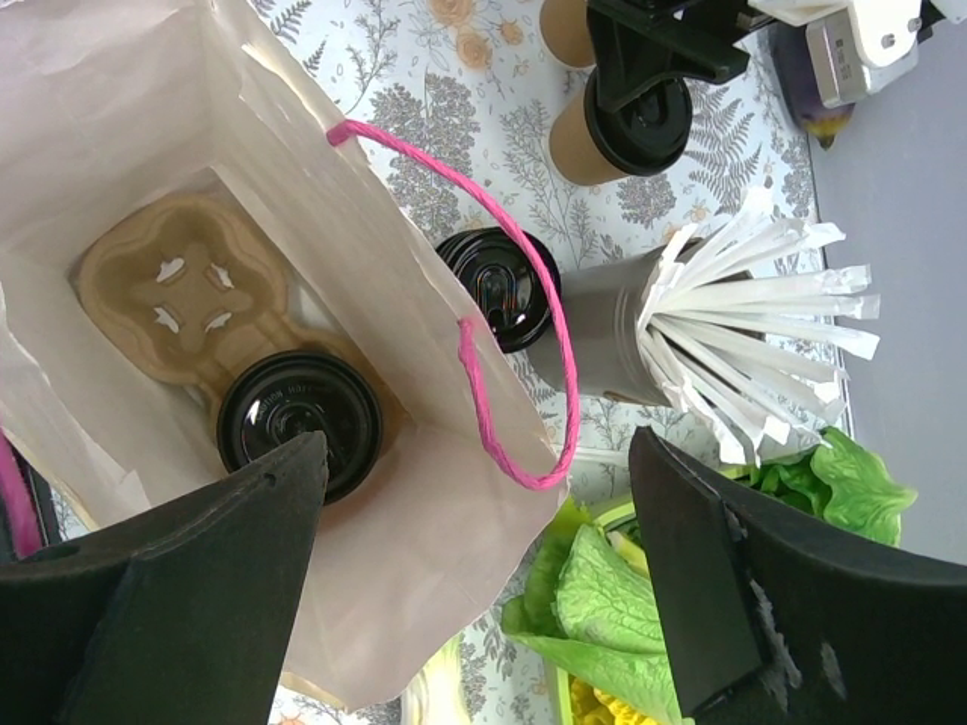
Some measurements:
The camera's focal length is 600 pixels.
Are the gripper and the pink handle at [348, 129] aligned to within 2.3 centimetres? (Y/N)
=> N
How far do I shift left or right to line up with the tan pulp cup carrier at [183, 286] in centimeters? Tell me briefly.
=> That's 19.6 centimetres left.
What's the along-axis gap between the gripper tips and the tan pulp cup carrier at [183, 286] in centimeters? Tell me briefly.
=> It's 20.7 centimetres.
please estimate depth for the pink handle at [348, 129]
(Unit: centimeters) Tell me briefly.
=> The camera is 18.3 centimetres from the pink handle at [348, 129].
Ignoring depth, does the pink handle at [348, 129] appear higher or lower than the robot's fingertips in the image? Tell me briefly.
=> In the image, the pink handle at [348, 129] appears higher than the robot's fingertips.
